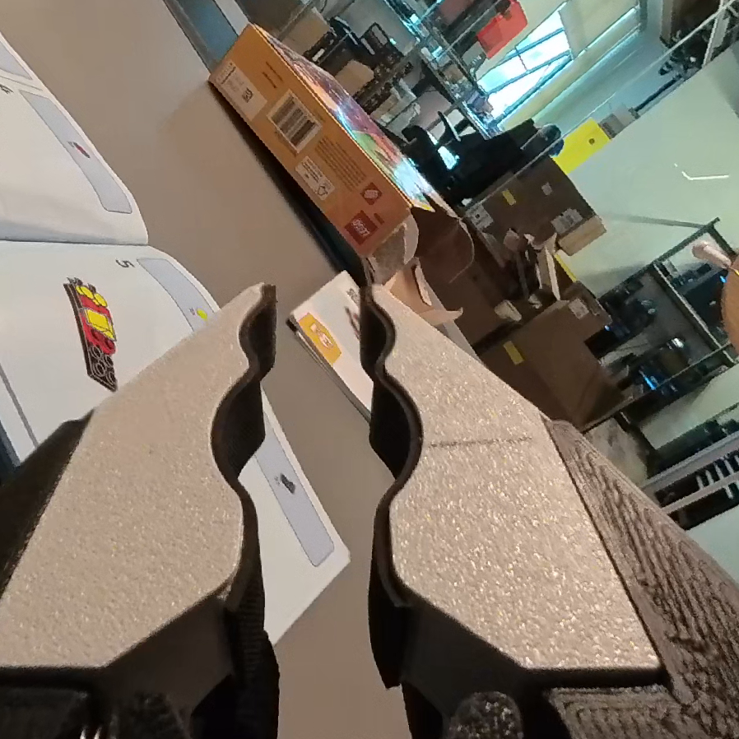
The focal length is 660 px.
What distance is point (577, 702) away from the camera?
0.209ft

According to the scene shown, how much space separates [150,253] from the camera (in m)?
0.231

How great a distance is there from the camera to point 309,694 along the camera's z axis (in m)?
0.181

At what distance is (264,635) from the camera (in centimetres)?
17.6

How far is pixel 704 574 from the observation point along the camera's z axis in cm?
7.7

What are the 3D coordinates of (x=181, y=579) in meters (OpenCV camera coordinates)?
(-0.021, 0.023, 0.072)

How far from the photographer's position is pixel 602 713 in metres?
0.063

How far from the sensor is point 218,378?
10.2 cm

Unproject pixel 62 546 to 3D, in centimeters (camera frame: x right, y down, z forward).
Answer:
(-3.6, 2.1, 7.5)

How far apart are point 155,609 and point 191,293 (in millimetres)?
171

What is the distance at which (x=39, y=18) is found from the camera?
0.922 feet

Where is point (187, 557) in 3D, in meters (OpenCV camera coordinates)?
(-0.021, 0.021, 0.074)

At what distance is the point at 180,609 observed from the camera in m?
0.068
